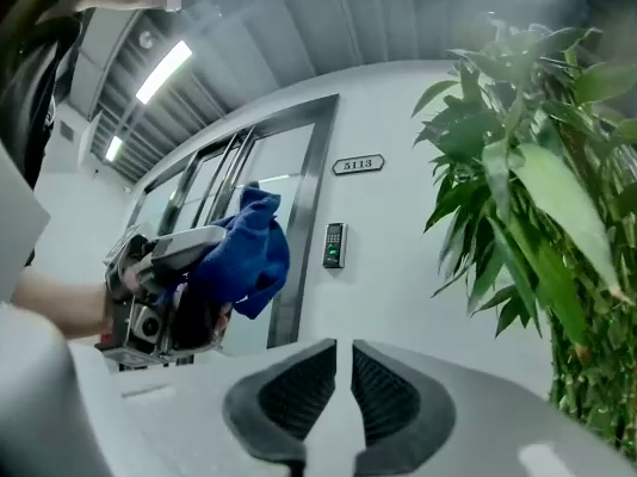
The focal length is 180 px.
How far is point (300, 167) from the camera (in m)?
1.038
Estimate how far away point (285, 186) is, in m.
1.017
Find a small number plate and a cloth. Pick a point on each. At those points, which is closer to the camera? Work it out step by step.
Small number plate: at (358, 165), depth: about 84.5 cm
Cloth: at (245, 253), depth: about 13.3 cm
Compare the depths: 13.3 < 84.5
Answer: cloth
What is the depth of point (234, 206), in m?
1.111
